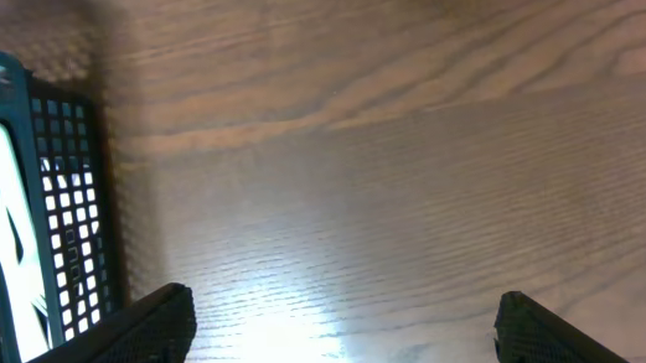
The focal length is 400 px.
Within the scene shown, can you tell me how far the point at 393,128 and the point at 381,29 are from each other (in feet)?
0.25

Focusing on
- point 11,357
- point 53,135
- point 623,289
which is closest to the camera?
point 53,135

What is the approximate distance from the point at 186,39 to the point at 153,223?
147 millimetres

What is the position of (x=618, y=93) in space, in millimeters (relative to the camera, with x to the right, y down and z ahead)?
(223, -67, 289)

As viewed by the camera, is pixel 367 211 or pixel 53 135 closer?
pixel 53 135

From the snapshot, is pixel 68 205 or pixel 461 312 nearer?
pixel 68 205

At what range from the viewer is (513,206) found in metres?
0.30

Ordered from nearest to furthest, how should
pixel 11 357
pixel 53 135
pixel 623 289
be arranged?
pixel 53 135
pixel 623 289
pixel 11 357

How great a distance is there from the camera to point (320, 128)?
0.31 metres

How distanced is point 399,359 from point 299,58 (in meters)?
0.25

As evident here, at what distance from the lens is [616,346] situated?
30.6cm

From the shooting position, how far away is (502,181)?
302mm

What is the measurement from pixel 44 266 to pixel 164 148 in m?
0.12

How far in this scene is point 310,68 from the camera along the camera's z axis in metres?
0.31

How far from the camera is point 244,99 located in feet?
1.02

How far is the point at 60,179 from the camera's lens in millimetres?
266

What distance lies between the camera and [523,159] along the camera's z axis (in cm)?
29.9

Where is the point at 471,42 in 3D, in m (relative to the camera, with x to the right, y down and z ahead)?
(0.112, -0.105, 0.295)

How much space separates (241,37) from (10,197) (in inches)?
8.50

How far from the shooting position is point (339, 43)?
30.3cm

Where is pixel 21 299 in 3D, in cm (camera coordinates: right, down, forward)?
(-23.1, 9.0, 32.1)

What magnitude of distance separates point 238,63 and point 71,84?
134 millimetres
